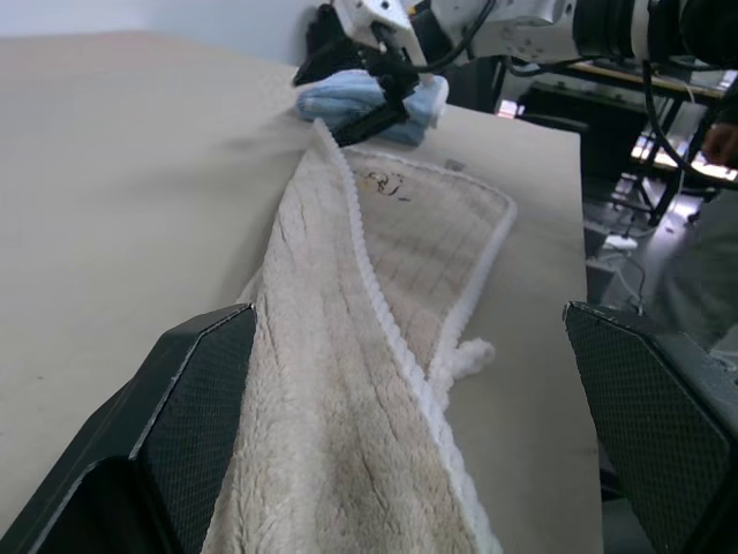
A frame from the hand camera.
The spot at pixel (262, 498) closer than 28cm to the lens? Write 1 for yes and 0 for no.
1

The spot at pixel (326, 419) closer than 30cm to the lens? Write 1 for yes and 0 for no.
1

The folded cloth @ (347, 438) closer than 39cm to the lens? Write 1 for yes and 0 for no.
1

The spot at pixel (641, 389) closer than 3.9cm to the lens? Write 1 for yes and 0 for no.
0

